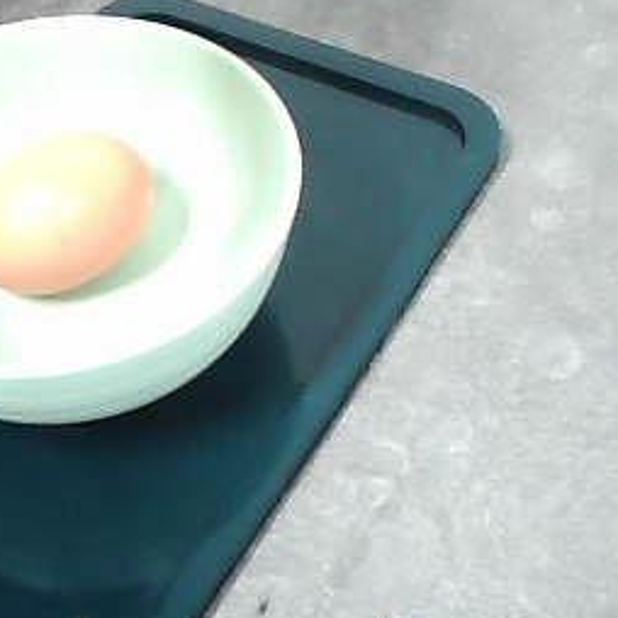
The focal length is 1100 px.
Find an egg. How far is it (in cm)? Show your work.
Location: (62, 208)
Edge pixels: (59, 132), (59, 290)
Size in pixels = 290 - 132 = 158 px
True size ≈ 4.9 cm
Depth = focal length * true size / size in pixels = 1100 * 4.9 / 158 = 34.1 cm
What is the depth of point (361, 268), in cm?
34.5
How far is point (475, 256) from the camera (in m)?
0.350
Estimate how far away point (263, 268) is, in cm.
27.2
